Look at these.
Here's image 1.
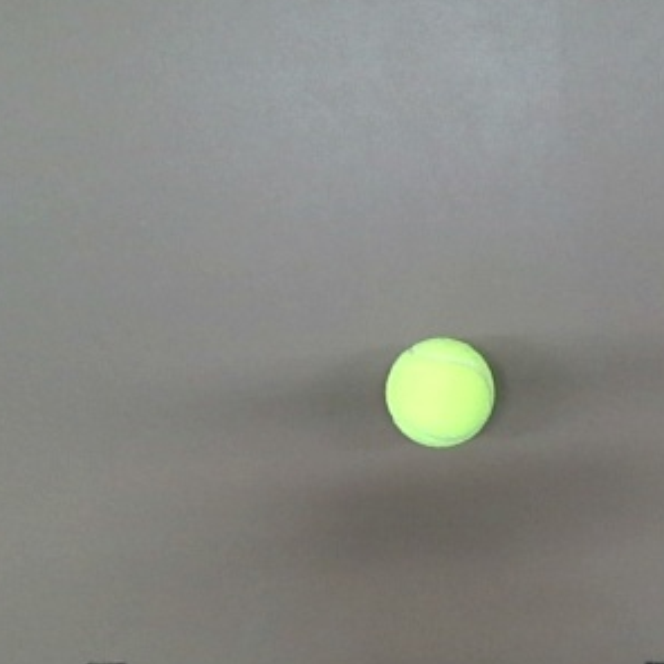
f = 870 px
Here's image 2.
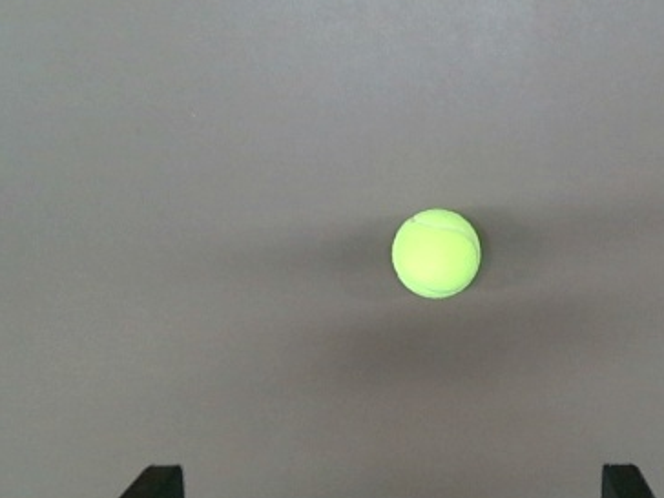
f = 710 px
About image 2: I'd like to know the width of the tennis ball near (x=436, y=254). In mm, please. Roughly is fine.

The tennis ball near (x=436, y=254) has a width of 62 millimetres.

